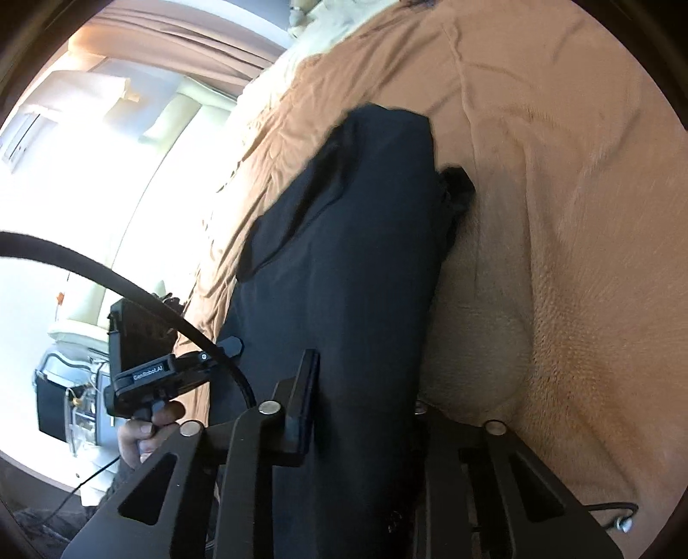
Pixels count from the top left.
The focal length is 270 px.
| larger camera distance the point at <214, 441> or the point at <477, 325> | the point at <477, 325> |
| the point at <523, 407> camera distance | 8.2 cm |
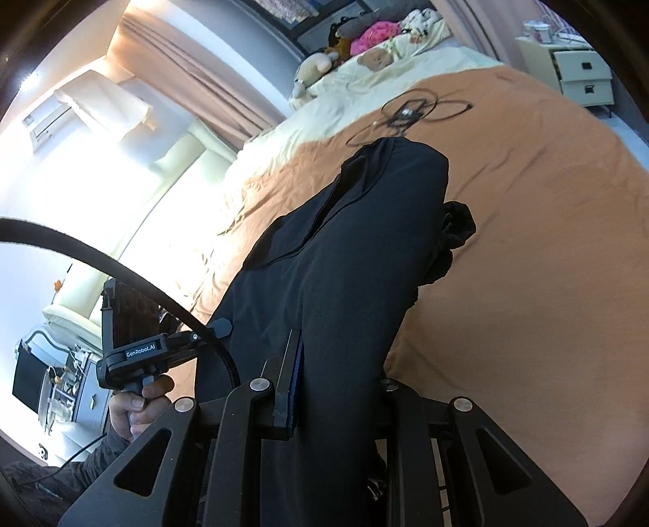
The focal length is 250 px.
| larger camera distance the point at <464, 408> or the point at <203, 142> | the point at <203, 142> |
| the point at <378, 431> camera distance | 6.9 cm |
